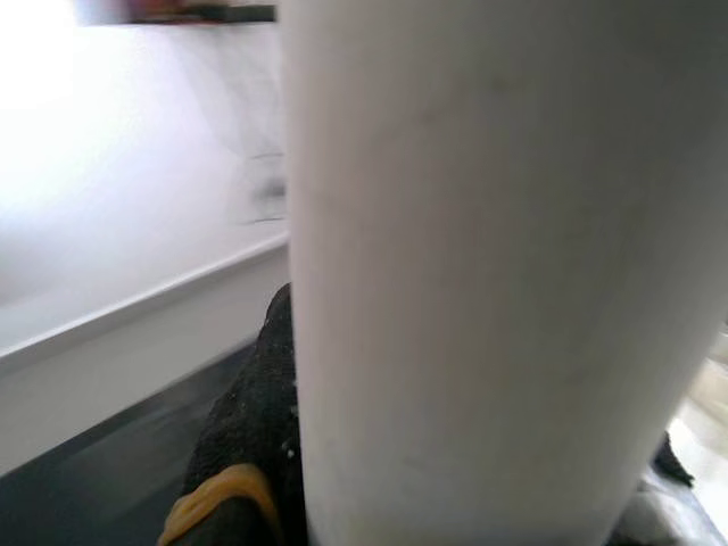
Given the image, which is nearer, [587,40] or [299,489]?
[587,40]

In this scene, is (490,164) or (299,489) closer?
(490,164)

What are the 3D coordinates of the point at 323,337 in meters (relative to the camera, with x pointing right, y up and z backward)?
(-0.006, -0.008, -0.058)

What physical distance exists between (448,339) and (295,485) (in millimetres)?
32

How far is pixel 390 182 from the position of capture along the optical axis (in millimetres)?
45

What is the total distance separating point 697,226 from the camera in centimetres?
4.6

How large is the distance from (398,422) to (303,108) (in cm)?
3.8

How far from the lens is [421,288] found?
0.157ft

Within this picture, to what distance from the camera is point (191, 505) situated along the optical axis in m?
0.060

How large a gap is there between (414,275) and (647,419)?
0.119 ft

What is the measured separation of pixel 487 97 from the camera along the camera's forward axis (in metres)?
0.040

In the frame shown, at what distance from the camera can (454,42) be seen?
0.132 ft

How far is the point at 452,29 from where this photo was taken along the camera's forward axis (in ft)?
0.132

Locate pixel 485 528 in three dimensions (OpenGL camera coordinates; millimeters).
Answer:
(15, -34, -61)

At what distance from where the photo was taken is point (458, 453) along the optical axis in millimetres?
56

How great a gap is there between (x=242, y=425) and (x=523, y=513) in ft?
0.128

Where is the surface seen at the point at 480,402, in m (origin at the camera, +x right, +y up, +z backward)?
(0.013, -0.015, -0.052)

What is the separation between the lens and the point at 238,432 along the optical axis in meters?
0.063

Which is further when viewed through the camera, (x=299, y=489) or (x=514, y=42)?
(x=299, y=489)
